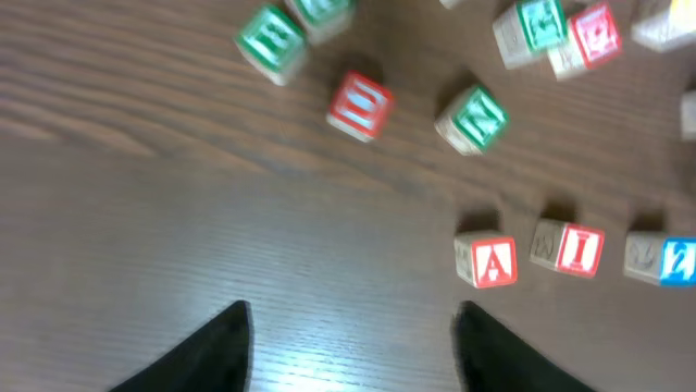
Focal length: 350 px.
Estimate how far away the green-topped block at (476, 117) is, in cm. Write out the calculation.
Real size ≈ 3.9 cm
Opposite edges: (451, 144), (494, 100)
Size in pixels = √((494 − 451)² + (144 − 100)²) = 62 px
Distance = focal length × real size / size in pixels = 350 × 3.9 / 62 = 22.0 cm
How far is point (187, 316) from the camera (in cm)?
23.9
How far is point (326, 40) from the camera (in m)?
0.239
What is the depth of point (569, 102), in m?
0.260
